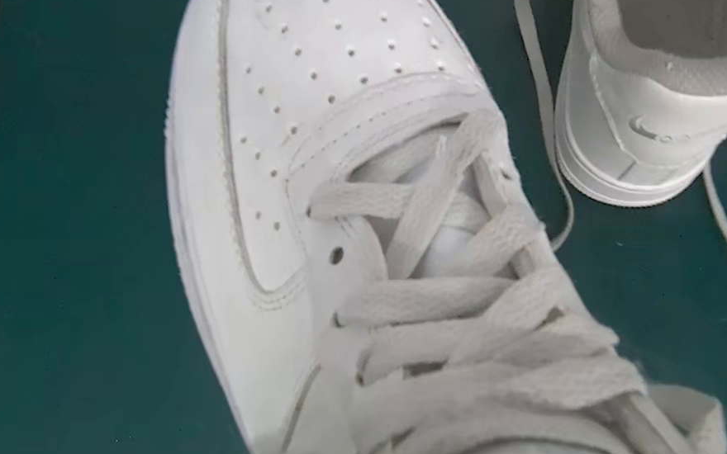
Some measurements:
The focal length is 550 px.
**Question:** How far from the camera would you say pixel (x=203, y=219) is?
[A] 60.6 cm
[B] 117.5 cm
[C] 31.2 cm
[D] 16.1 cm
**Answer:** D

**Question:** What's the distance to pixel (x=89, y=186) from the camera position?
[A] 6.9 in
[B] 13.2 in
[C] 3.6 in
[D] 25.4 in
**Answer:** B

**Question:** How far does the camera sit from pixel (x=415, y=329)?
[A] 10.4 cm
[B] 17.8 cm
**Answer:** A

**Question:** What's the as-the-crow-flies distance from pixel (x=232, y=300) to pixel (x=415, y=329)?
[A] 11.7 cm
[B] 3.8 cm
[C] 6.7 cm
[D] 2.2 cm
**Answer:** C

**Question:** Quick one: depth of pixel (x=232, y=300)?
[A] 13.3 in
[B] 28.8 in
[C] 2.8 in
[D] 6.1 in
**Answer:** D

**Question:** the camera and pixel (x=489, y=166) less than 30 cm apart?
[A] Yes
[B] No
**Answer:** A

